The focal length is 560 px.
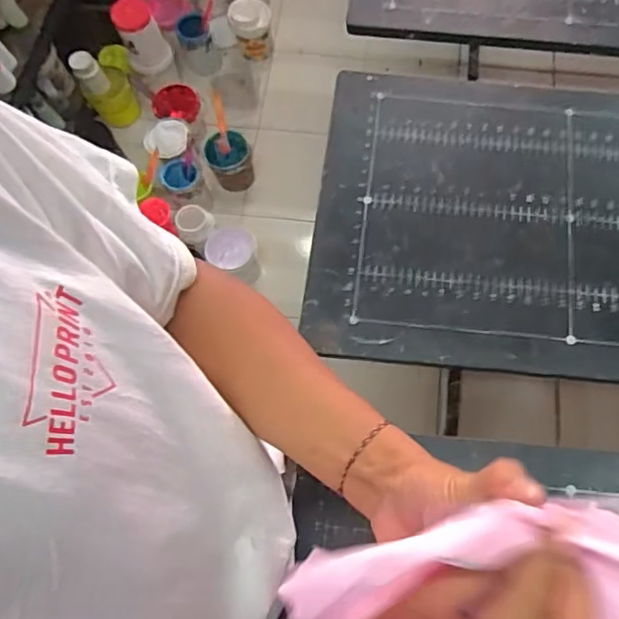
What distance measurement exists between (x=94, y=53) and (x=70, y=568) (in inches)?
65.48

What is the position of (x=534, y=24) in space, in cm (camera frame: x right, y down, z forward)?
(30.5, -38.1, 75.2)

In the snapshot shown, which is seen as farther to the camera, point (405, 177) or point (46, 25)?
point (46, 25)

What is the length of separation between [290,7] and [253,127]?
0.458m

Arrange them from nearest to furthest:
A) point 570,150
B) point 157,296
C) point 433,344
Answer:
point 157,296 < point 433,344 < point 570,150

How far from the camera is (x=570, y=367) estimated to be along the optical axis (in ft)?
1.944

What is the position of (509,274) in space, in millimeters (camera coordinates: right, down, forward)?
(236, -40, 641)

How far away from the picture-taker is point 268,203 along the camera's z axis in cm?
165.6

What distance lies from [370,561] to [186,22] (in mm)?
1762

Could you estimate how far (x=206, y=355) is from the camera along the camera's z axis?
1.264 ft

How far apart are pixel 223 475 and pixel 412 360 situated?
30.4 cm

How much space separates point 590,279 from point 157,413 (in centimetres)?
51.5

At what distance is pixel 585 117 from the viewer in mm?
704

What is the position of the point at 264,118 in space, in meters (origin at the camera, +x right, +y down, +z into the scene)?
(-0.119, -0.546, 1.715)

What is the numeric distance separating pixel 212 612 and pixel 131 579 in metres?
0.089

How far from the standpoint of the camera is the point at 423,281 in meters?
0.650

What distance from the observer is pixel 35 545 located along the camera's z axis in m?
0.240

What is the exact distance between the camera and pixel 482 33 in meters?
0.760

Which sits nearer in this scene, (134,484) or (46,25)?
(134,484)

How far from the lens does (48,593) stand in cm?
24.6

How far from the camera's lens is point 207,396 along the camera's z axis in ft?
1.175

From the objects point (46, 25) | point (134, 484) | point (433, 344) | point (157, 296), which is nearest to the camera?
point (134, 484)

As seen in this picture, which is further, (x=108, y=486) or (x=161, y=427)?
(x=161, y=427)
